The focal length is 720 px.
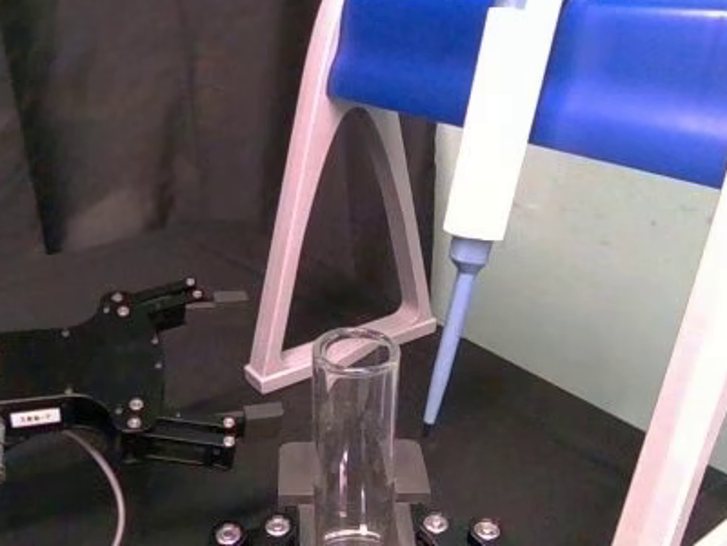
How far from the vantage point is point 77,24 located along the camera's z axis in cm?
68.0

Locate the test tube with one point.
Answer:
[351, 424]

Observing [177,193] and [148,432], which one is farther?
[177,193]

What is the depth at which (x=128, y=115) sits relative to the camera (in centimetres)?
74.3

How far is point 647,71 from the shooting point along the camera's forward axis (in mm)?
296

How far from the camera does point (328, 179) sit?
92.0cm

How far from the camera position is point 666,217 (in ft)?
2.50

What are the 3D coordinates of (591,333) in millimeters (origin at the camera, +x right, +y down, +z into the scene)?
(267, 71, 878)

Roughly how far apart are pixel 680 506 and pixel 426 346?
0.32 metres

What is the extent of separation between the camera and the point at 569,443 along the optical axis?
1.586ft

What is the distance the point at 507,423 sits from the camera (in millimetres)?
501

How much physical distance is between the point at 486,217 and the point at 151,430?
180 mm

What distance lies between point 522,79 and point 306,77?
0.19 m

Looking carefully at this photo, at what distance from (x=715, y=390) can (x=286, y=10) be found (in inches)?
25.75

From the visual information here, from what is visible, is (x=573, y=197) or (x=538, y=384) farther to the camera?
(x=573, y=197)

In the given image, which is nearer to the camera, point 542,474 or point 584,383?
point 542,474

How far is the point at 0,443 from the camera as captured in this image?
0.971ft

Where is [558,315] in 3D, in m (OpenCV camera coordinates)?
(0.237, 0.051, 0.904)
